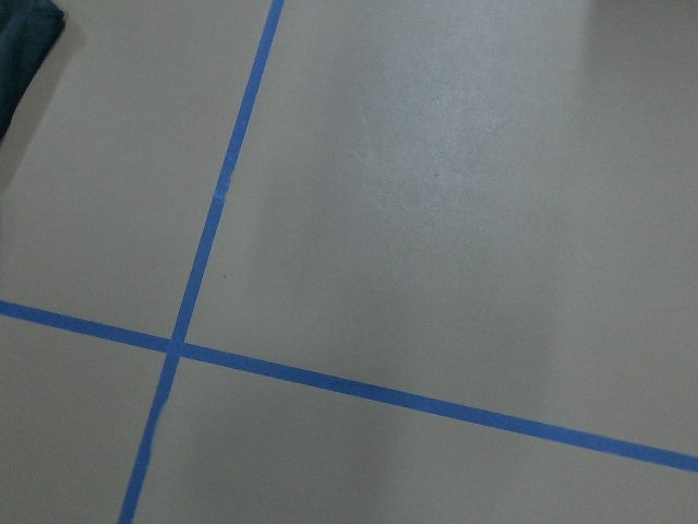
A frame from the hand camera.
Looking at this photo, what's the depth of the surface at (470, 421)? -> It's 34.1 centimetres away.
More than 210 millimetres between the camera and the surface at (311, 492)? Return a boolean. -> true
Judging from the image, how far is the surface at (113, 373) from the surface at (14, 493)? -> The distance is about 10.2 centimetres.
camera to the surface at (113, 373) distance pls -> About 35.6 centimetres.
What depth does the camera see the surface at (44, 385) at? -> That's 35.7 centimetres.
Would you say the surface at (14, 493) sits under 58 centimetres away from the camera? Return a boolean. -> true
